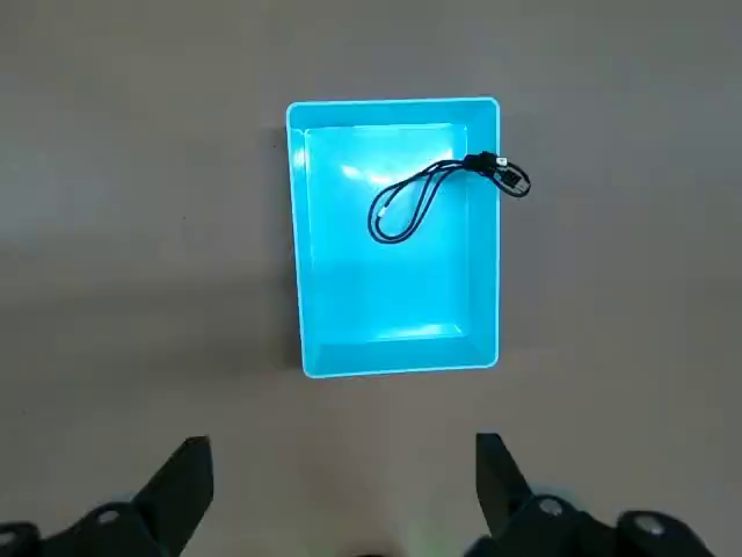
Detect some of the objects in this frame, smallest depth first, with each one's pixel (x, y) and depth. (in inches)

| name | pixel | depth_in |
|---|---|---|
| black cable | [514, 181] | 19.6 |
| blue plastic tray | [429, 301] | 25.0 |

